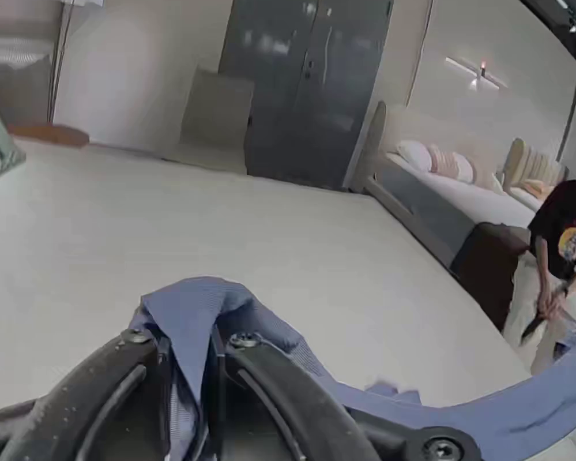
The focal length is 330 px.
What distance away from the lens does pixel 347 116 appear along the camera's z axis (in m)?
2.947

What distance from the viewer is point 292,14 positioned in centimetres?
233.1

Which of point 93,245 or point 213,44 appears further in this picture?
point 213,44

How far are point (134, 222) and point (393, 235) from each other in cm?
89.9

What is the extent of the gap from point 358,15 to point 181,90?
5.640ft

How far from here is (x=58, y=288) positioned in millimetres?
478

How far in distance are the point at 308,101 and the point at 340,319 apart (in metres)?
2.452

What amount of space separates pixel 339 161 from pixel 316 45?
1116 millimetres

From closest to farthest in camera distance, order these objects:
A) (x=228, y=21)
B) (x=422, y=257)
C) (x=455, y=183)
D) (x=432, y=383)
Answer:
(x=432, y=383), (x=422, y=257), (x=228, y=21), (x=455, y=183)

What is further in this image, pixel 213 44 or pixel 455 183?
pixel 455 183

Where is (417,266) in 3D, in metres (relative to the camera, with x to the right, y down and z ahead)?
(0.427, 0.123, 1.041)

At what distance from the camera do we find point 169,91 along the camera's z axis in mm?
2351

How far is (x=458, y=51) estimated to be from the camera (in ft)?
9.515

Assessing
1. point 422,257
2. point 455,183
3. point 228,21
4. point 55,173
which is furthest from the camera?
point 455,183

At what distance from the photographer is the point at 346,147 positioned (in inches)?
122.49

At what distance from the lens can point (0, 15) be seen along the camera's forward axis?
0.973m

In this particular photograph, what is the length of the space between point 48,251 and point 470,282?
2.083 m

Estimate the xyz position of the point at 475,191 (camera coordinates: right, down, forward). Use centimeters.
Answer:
(171.2, -27.5, 270.0)

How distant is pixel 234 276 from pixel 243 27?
2.333m

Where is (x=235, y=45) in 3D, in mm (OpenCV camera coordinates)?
(-364, -1480, 2336)

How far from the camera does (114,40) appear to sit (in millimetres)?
1988

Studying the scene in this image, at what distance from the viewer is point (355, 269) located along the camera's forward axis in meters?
0.902

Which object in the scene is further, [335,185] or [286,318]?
[335,185]
